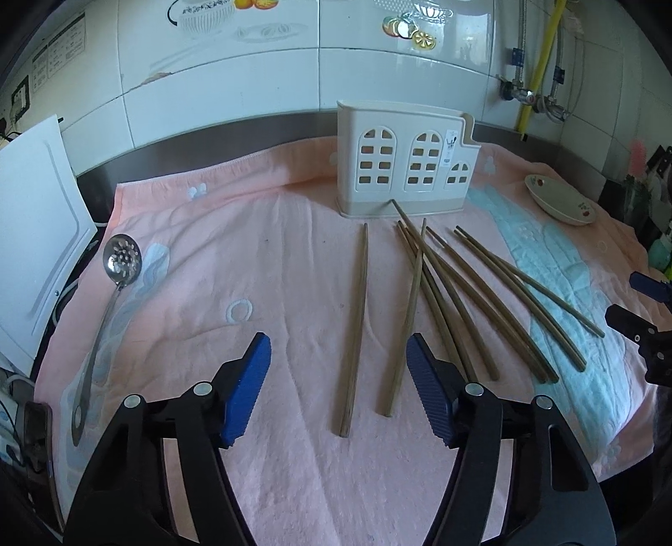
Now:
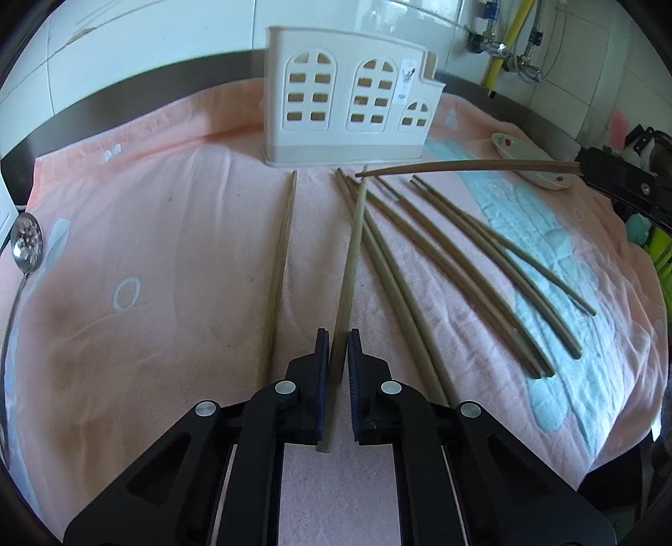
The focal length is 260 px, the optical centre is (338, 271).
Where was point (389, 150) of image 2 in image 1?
[437, 204]
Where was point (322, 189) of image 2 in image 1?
[387, 238]
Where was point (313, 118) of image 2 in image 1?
[379, 181]
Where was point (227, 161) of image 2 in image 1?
[309, 211]
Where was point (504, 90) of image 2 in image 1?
[536, 131]
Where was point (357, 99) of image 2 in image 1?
[413, 165]
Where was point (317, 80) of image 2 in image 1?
[382, 151]
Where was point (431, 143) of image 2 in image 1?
[472, 191]
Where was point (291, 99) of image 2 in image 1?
[362, 166]
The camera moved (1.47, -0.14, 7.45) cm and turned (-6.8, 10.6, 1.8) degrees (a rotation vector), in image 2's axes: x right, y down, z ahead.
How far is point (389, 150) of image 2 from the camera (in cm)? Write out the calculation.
Match in image 1: (437, 204)
Lens distortion: too large to triangulate
Estimated depth ~ 26.4 cm
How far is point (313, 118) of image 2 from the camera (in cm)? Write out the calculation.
Match in image 1: (379, 181)
Lens distortion: too large to triangulate
Estimated depth ~ 21.0 cm
